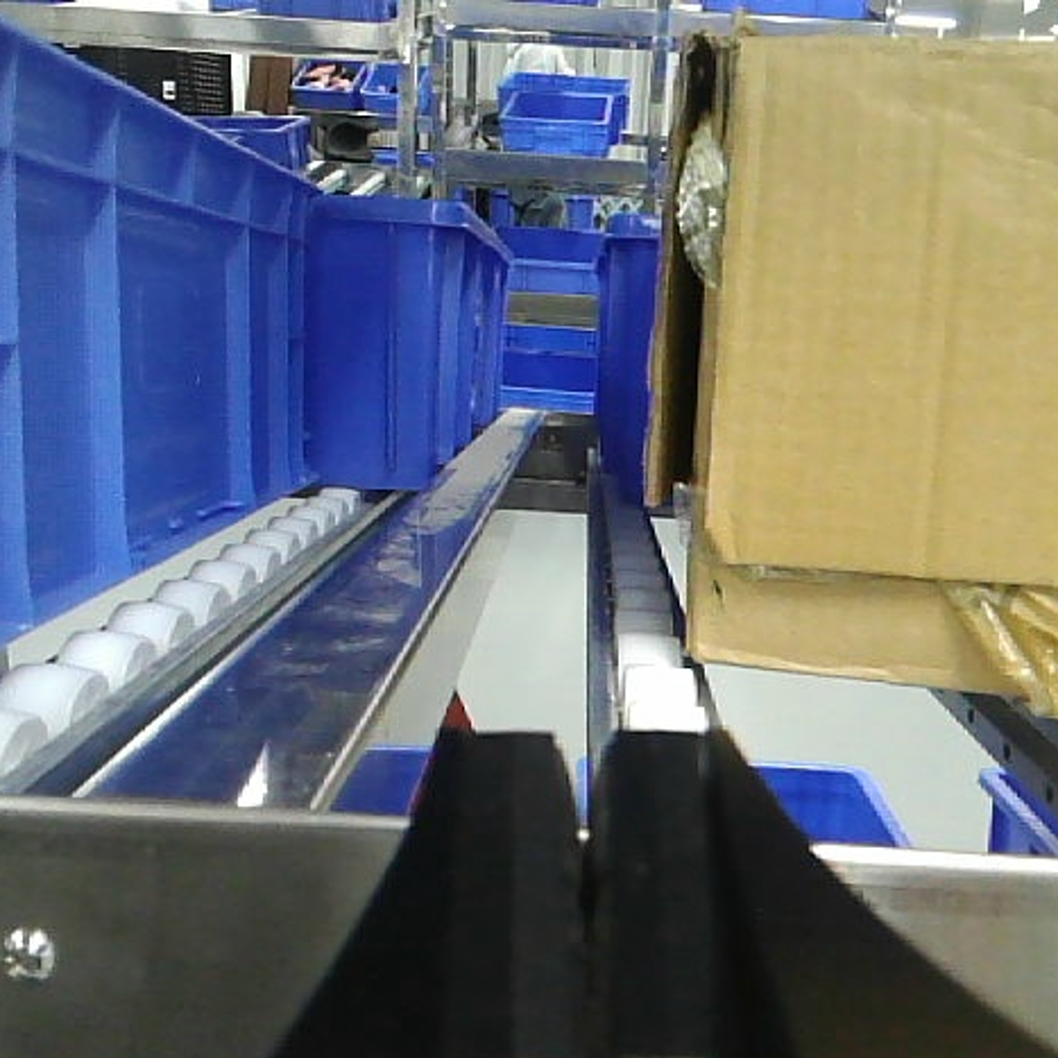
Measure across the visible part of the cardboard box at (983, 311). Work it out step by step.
True size ≈ 19.2 cm
Edge pixels: (976, 690), (988, 45)
Size in the image = √((988 - 976)² + (690 - 45)²) = 645 px
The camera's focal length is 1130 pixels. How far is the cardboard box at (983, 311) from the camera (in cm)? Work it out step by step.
Depth = focal length × true size / size in the image = 1130 × 19.2 / 645 = 33.6 cm
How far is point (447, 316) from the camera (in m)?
0.664
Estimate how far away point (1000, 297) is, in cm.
32.9
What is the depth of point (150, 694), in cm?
33.3
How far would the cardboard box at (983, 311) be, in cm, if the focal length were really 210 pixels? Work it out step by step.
Depth = focal length × true size / size in the image = 210 × 19.2 / 645 = 6.3 cm
